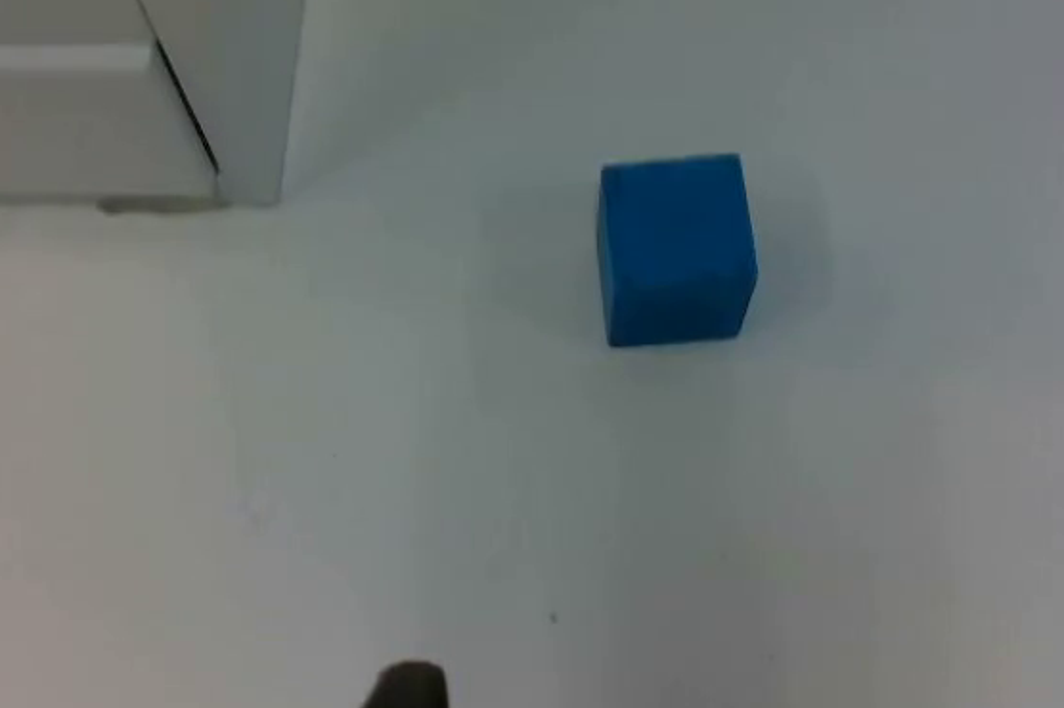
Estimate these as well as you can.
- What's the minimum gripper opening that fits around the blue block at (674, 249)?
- Around 5.3 centimeters.
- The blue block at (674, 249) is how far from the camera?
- Around 39.7 centimeters.
